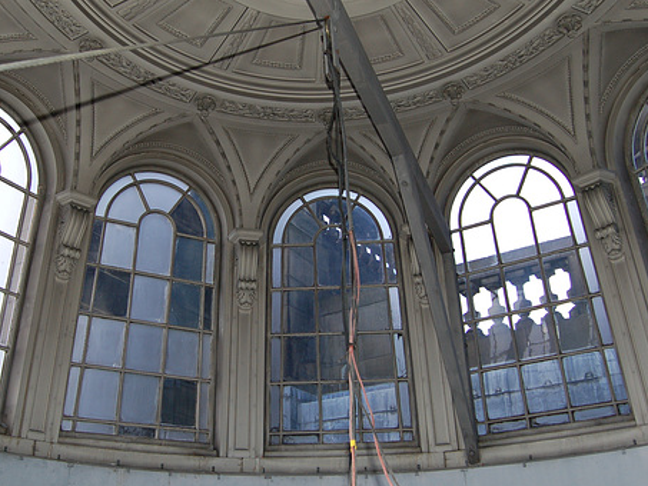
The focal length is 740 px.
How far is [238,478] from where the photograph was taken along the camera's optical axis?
23.0ft

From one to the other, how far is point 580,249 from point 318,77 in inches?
133

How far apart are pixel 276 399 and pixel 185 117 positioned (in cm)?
336

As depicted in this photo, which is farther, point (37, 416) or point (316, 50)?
point (316, 50)

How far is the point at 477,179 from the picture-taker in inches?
338

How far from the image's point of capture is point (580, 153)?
7796mm

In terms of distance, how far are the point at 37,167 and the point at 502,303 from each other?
5.17 m

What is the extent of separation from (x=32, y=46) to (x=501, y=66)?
4.89 meters

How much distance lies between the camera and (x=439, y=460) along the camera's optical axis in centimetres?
718

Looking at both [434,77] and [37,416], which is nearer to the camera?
[37,416]

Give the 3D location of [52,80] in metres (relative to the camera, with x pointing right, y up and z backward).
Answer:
(-2.90, 1.73, -7.68)

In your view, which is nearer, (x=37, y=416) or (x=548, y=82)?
(x=37, y=416)

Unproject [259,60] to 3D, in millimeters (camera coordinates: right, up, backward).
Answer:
(-719, 2033, -8145)

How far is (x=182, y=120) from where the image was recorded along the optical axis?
8.42 metres

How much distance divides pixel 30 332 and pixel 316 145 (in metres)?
3.93

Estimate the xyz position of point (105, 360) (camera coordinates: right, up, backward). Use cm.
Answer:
(-221, -119, -733)

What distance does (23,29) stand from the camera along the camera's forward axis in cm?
707

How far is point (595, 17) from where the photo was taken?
734 centimetres

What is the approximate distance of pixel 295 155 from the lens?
879 cm

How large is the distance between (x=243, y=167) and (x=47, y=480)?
13.3ft

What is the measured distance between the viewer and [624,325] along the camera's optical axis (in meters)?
7.06
